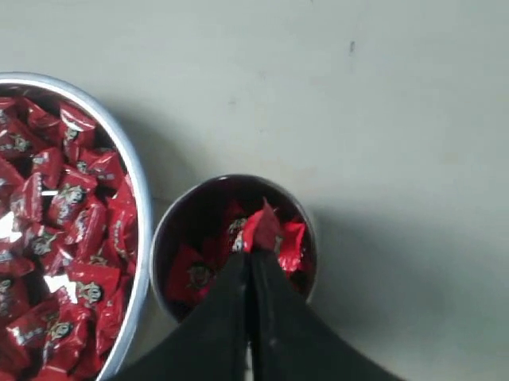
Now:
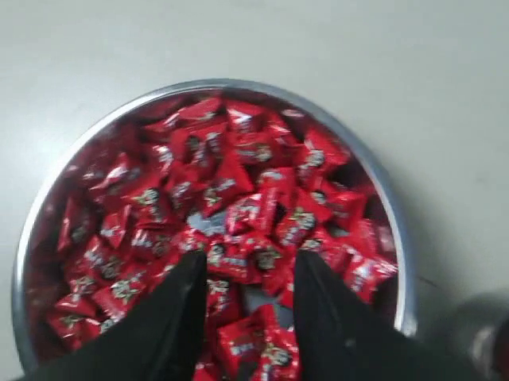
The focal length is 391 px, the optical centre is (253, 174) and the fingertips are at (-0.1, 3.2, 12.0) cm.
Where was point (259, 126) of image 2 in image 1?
[16, 117]
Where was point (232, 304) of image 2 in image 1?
[17, 298]
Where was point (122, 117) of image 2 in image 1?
out of view
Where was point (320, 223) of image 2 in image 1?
[88, 192]
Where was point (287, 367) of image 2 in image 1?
[68, 337]
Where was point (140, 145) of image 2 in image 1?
out of view
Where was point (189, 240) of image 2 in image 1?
out of view
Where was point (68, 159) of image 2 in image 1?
out of view
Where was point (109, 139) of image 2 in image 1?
out of view
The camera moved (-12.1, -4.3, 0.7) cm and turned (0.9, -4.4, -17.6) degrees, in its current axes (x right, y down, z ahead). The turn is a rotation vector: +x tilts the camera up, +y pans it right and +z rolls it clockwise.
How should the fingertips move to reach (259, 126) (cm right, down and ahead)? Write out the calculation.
Same point in image 1: (16, 117)
Lens distortion: small
Without the rotation = (16, 117) rotated by (-0.9, 4.4, 17.6) degrees = (81, 64)
Parallax in x = 81 - 259 = -178 px
Pixels from centre = 81 - 253 = -172 px
Depth = (focal length * move right - pixels from centre * move ahead) / parallax = (391 * (-12.1) - (-172) * 0.7) / (-178) = (-4731.1 - (-120.4)) / (-178) = -4610.7 / (-178) = 25.9 cm
Right of the camera = (x - centre x) * depth / focal length = (259 - 253) * 25.9 / 391 = 0.4 cm
Down from the camera = (y - centre y) * depth / focal length = (126 - 174) * 25.9 / 391 = -3.2 cm
From the fingertips = (right, down, depth) - fingertips = (0.4, -3.2, 25.9) - (-0.1, 3.2, 12.0) = (0.5, -6.4, 13.9) cm
Between the fingers? no
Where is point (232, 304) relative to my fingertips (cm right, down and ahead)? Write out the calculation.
Same point in image 1: (17, 298)
Lens distortion: small
Without the rotation = (17, 298) rotated by (-0.9, 4.4, 17.6) degrees = (29, 229)
Parallax in x = 29 - 232 = -203 px
Pixels from centre = 29 - 253 = -224 px
Depth = (focal length * move right - pixels from centre * move ahead) / parallax = (391 * (-12.1) - (-224) * 0.7) / (-203) = (-4731.1 - (-156.8)) / (-203) = -4574.3 / (-203) = 22.5 cm
Right of the camera = (x - centre x) * depth / focal length = (232 - 253) * 22.5 / 391 = -1.2 cm
Down from the camera = (y - centre y) * depth / focal length = (304 - 174) * 22.5 / 391 = 7.5 cm
From the fingertips = (right, down, depth) - fingertips = (-1.2, 7.5, 22.5) - (-0.1, 3.2, 12.0) = (-1.1, 4.3, 10.5) cm
Between the fingers? no
